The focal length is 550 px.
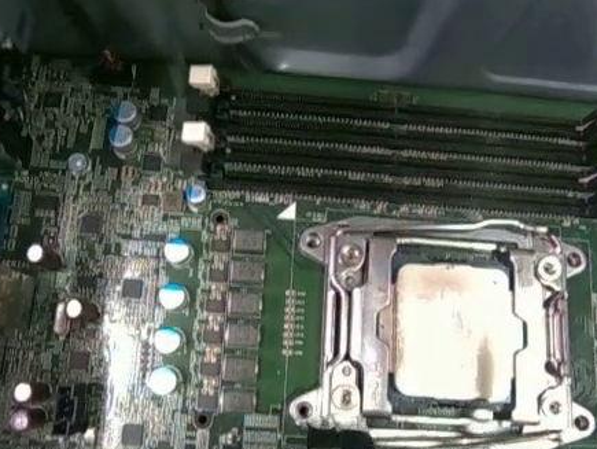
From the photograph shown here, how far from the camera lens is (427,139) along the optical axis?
0.199 metres

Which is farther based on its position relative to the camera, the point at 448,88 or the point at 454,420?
the point at 448,88

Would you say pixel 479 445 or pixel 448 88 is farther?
pixel 448 88

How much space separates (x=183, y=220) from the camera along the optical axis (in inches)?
7.42

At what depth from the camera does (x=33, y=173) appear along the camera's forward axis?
0.621 ft

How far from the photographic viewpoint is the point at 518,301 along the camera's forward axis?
0.597ft

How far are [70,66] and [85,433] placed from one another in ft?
0.421

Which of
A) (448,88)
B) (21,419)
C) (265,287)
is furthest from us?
(448,88)

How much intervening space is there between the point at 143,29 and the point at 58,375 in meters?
0.117

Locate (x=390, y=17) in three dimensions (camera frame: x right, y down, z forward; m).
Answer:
(0.030, -0.067, 0.177)

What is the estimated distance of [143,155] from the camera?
193mm

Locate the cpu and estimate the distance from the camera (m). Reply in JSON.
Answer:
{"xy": [453, 332], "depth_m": 0.177}

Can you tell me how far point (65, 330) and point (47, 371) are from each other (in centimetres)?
1.4

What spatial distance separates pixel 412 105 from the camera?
7.93 inches

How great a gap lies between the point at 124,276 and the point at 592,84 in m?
0.183

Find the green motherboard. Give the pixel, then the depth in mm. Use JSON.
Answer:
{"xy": [88, 170], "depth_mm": 190}

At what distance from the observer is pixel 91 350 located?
17.6cm

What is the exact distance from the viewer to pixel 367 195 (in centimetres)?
19.4

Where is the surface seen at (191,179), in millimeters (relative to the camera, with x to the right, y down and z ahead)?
(-37, -15, 188)
